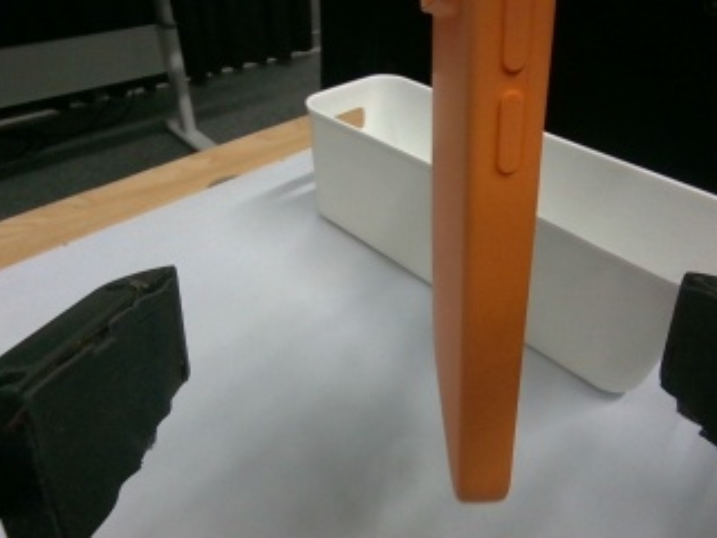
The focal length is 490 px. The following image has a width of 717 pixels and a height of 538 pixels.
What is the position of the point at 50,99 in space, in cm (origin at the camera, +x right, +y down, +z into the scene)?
(-117.7, -64.7, 190.0)

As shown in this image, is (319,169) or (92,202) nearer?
(319,169)

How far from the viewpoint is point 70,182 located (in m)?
1.625

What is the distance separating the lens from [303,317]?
31.7cm

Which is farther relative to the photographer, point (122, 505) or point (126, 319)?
point (122, 505)

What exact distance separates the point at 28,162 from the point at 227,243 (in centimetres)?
172.1

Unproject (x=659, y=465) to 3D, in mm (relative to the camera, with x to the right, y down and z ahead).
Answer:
(157, 102, 244)

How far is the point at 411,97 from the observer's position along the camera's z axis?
387 millimetres

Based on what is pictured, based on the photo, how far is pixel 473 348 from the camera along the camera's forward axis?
0.101 meters

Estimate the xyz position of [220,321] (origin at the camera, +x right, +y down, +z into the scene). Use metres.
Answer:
(-0.087, 0.033, 0.311)

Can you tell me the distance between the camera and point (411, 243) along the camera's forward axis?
33.0 cm

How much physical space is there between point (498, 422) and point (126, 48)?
1.856m

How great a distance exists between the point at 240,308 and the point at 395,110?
20.6 cm

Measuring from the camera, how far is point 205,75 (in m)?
2.301

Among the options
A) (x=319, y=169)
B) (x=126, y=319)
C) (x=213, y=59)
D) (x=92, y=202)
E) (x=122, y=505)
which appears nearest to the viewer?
(x=126, y=319)

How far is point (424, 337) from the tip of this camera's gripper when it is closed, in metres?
0.198

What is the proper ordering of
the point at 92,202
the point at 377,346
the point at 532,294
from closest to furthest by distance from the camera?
the point at 532,294 → the point at 377,346 → the point at 92,202

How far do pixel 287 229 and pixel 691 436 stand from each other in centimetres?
29.7

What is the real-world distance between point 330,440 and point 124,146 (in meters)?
1.856

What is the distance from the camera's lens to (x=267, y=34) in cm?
243.3

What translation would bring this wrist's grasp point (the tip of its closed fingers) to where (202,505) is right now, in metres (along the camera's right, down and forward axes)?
(-0.086, 0.101, 0.112)

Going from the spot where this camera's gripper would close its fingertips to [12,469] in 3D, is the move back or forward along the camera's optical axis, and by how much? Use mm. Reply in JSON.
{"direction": "back", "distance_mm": 55}

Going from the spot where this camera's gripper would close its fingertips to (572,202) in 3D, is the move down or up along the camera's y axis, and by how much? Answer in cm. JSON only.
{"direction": "up", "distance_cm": 5.2}

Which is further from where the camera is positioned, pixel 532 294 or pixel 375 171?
pixel 375 171

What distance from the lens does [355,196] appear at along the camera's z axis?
0.349m

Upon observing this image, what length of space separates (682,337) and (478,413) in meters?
0.043

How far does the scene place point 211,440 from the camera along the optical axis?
0.250m
